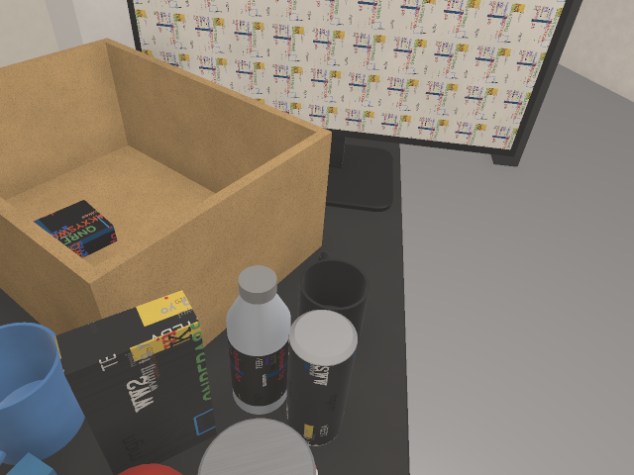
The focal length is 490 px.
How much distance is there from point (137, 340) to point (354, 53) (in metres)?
0.48

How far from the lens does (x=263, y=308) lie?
382mm

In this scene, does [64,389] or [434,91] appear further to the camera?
[434,91]

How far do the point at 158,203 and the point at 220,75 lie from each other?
0.20m

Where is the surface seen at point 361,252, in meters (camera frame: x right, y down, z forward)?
(0.058, 0.020, 0.642)

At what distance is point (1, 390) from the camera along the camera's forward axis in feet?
1.47

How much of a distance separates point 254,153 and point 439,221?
1.61 meters

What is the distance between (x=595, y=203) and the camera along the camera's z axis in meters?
2.28

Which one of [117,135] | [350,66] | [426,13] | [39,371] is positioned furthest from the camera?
[117,135]

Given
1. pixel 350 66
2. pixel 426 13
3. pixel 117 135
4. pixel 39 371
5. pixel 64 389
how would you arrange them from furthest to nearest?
pixel 117 135
pixel 350 66
pixel 426 13
pixel 39 371
pixel 64 389

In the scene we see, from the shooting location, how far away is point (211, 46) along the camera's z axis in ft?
2.17

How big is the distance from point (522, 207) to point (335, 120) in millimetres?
1765

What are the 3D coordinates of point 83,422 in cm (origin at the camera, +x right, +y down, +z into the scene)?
(-21.4, 16.9, 44.6)

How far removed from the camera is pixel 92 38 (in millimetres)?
971

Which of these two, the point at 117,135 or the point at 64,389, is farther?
the point at 117,135

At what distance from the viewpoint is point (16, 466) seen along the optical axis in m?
0.39

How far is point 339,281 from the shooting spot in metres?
0.54

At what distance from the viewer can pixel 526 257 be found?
6.431 feet

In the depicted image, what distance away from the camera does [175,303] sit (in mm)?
349

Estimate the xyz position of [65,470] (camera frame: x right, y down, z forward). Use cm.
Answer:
(-21.3, 19.8, 41.3)

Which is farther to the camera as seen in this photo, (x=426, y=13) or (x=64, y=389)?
(x=426, y=13)

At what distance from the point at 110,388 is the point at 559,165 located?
2.64 metres

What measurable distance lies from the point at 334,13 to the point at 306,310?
1.246 ft
